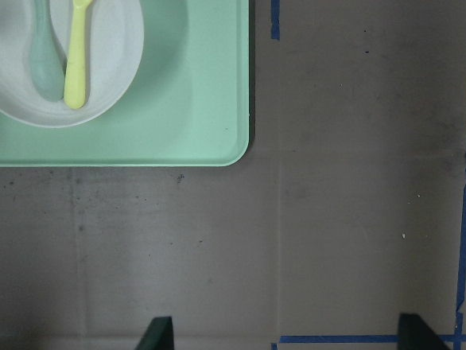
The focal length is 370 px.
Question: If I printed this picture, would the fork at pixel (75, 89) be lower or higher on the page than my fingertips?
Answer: The fork at pixel (75, 89) is higher in the picture.

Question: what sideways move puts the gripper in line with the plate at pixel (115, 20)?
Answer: That's 17.5 cm left.

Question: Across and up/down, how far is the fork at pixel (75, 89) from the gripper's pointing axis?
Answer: You'd move 22.2 cm left and 14.7 cm up.

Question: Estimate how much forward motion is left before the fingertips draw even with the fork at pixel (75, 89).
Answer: Approx. 27.6 cm.

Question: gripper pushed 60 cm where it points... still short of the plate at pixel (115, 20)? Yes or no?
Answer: No.

